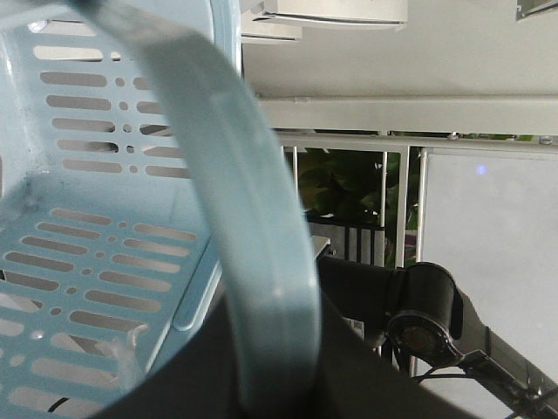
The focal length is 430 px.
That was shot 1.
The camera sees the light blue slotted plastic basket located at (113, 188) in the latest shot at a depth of 343 mm.
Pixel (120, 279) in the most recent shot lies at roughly 296 mm from the camera.
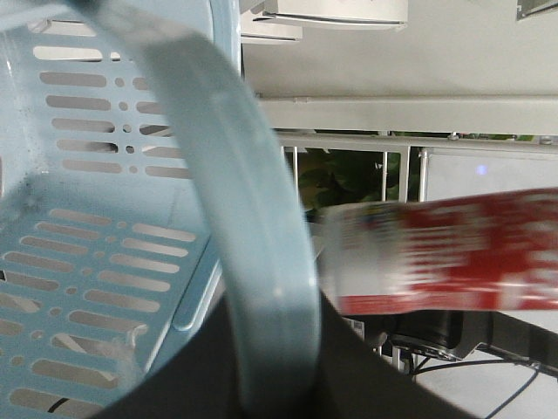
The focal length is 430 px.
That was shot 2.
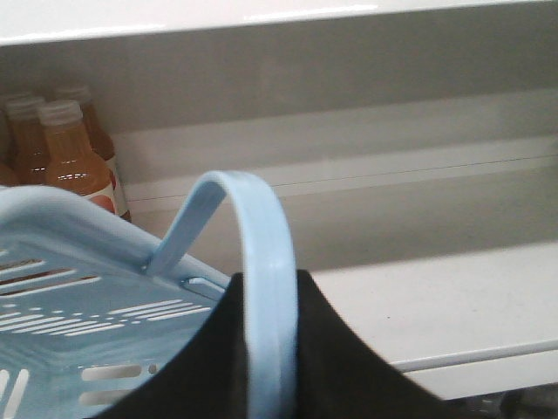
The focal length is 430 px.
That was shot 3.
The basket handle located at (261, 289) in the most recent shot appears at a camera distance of 88 mm.
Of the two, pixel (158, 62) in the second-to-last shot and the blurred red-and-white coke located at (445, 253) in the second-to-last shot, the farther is the blurred red-and-white coke located at (445, 253) in the second-to-last shot.
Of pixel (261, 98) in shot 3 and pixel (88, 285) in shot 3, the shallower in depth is pixel (88, 285) in shot 3.
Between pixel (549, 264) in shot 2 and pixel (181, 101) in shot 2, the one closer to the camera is pixel (181, 101) in shot 2.
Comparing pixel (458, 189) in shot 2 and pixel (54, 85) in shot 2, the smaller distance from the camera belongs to pixel (54, 85) in shot 2.
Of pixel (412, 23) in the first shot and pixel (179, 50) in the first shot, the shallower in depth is pixel (179, 50) in the first shot.
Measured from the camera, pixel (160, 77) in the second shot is 78 mm away.
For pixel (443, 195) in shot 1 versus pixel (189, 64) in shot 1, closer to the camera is pixel (189, 64) in shot 1.
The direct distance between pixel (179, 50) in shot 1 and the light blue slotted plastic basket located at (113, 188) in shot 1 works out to 281 mm.
